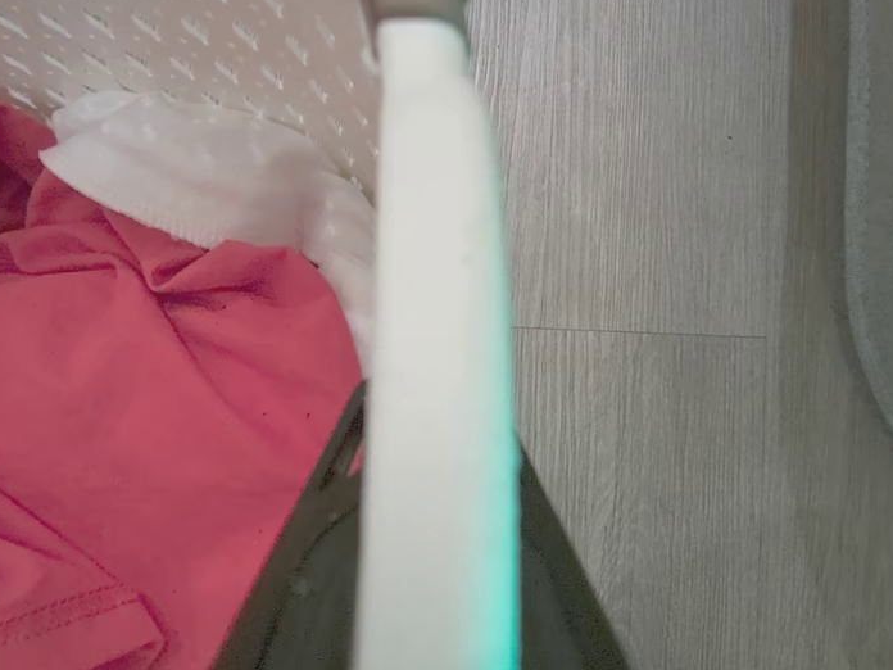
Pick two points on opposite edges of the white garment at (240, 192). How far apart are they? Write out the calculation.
True size ~ 4.0 cm
Endpoints: (207, 247), (282, 125)
Size in the image = sqrt((282 - 207)**2 + (247 - 125)**2) = 143 px
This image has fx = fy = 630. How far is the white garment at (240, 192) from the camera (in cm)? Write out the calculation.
Distance from the camera = focal length * true size / size in the image = 630 * 4.0 / 143 = 17.6 cm
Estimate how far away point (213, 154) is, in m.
0.18
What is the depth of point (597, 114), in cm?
39.7
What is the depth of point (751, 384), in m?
0.36
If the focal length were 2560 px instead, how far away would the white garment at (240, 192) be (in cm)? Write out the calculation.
Distance from the camera = focal length * true size / size in the image = 2560 * 4.0 / 143 = 71.6 cm
